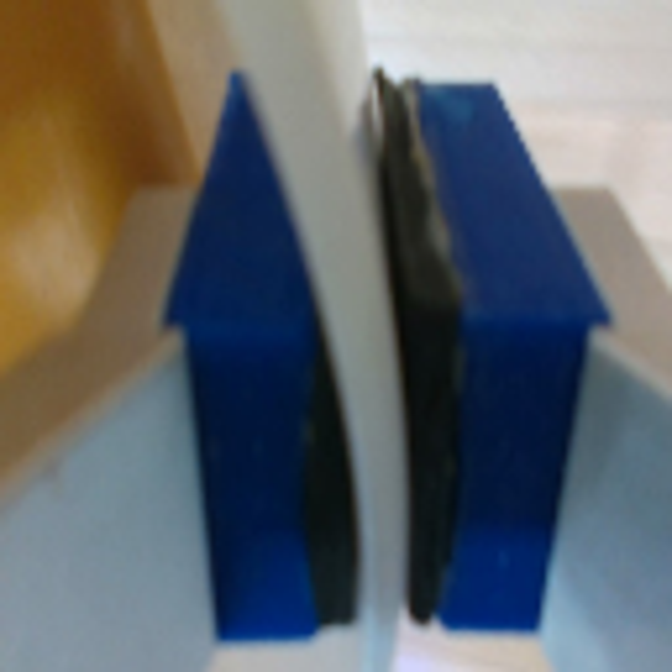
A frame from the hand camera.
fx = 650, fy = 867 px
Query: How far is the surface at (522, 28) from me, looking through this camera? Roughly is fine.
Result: Around 10 inches.
